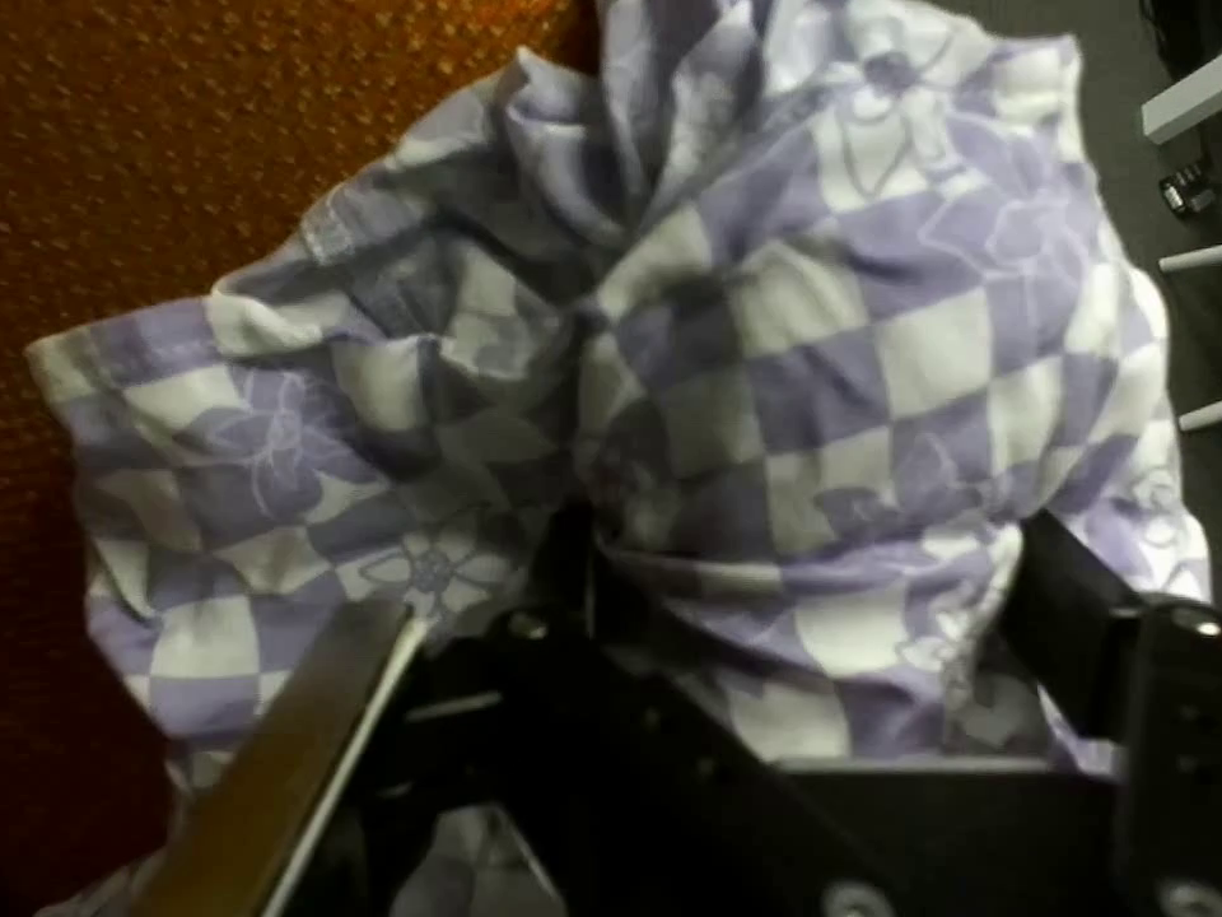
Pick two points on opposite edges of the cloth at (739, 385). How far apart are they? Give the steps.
Actual span ~ 17.4 cm
Edges: (47, 399), (1164, 377)
Span in pixels = sqrt((1164 - 47)**2 + (399 - 377)**2) = 1117 px
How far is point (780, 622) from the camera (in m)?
0.122
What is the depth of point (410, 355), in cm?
14.7
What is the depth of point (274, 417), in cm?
14.8
